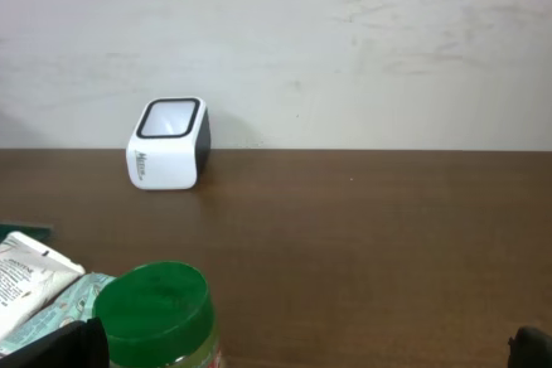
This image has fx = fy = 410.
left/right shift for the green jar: left: 3.2 inches
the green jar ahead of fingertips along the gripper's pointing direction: 4.3 inches
